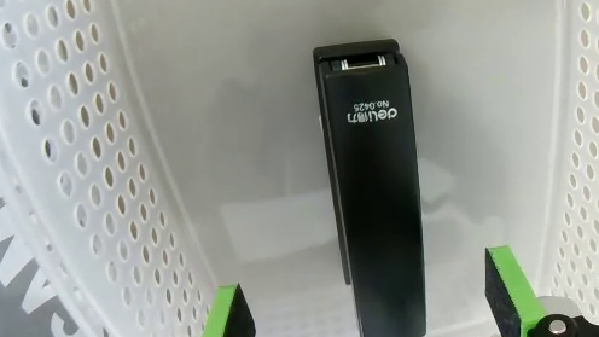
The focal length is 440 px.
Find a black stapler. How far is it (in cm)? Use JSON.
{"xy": [371, 204], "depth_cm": 14.9}
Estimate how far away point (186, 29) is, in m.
0.155
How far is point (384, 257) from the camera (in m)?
0.156
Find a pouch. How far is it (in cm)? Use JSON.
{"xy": [21, 266], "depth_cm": 14.8}
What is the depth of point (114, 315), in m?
0.129
